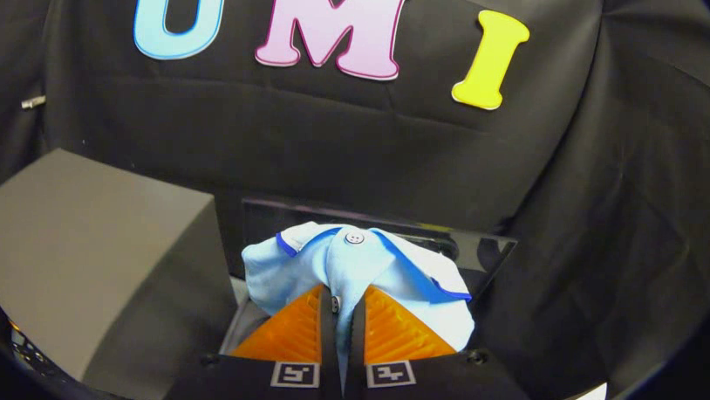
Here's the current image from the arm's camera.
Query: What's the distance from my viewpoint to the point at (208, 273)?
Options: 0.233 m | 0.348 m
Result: 0.348 m
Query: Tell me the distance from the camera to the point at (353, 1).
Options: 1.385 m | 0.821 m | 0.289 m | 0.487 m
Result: 0.487 m
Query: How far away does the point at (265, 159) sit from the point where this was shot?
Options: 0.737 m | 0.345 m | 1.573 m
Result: 0.737 m
